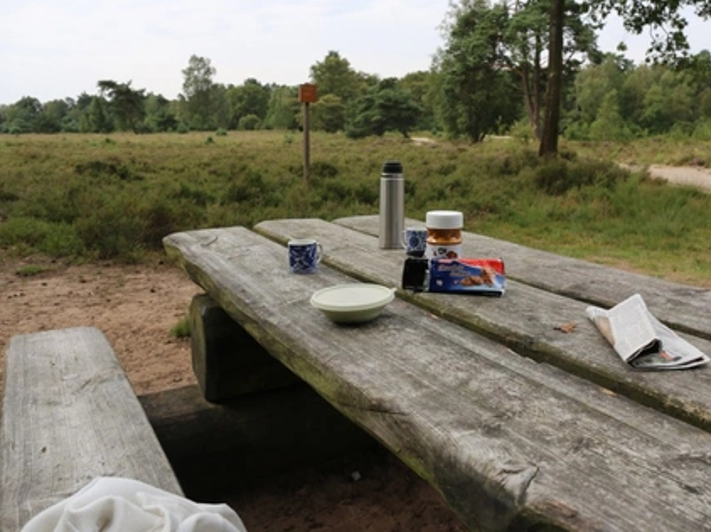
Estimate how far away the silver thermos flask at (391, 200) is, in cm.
214.3
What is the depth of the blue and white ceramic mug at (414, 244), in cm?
183.5
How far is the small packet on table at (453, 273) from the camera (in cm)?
160.2
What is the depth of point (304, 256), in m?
1.890
